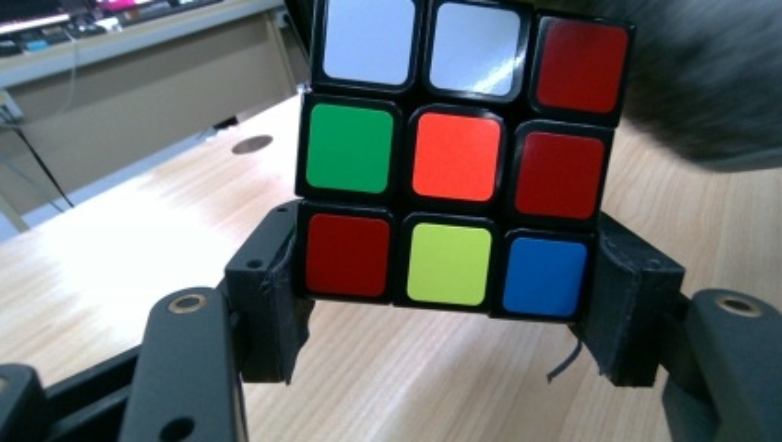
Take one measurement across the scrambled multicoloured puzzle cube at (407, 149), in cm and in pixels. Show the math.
Actual span ≈ 6.1 cm
Opposite edges: (299, 138), (605, 170)
Apparent span = √((605 − 299)² + (170 − 138)²) = 308 px
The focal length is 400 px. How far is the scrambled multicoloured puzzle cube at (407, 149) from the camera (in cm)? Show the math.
Depth = focal length × actual span / apparent span = 400 × 6.1 / 308 = 7.9 cm
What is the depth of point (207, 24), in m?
1.526
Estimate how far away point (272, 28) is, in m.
1.759
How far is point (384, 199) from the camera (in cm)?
8.1
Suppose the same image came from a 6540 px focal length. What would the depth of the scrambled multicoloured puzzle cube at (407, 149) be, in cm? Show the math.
Depth = focal length × actual span / apparent span = 6540 × 6.1 / 308 = 129.5 cm
